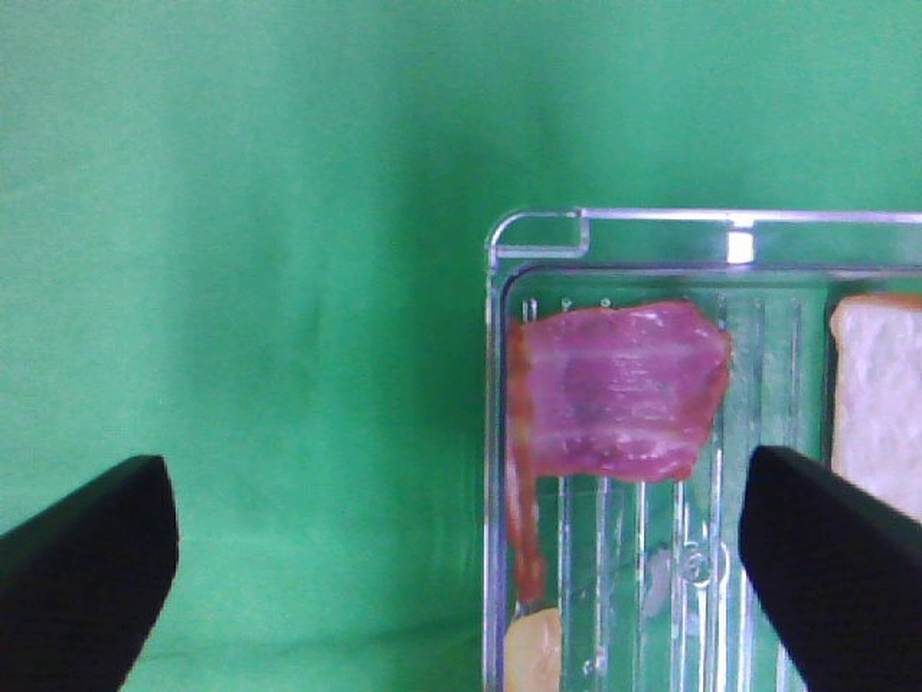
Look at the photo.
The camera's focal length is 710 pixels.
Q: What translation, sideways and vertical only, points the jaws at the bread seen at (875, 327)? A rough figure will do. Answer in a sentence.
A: Jog 110 mm right and 3 mm up.
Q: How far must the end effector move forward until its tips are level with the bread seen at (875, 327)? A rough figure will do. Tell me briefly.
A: About 70 mm.
